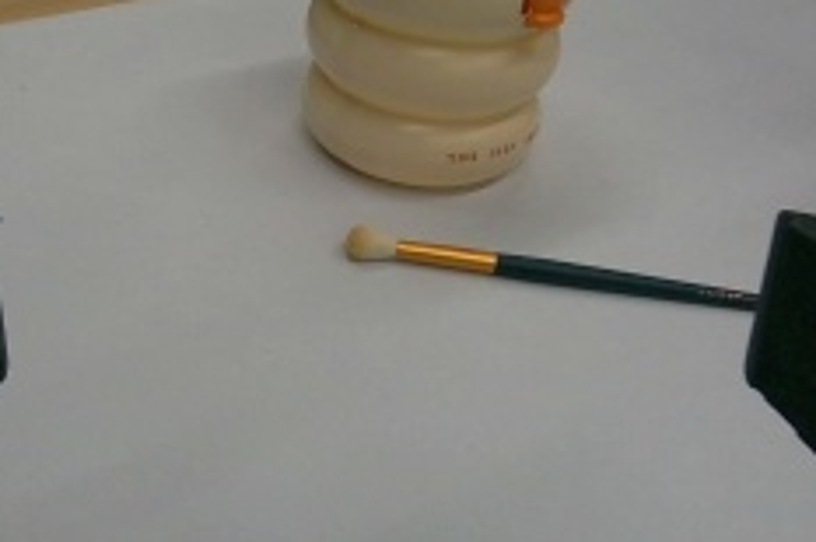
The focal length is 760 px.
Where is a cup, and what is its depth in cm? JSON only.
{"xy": [439, 29], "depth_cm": 26.5}
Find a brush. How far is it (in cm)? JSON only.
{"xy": [537, 267], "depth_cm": 27.1}
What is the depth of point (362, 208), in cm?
30.1
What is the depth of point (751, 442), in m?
0.22
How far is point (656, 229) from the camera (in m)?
0.30
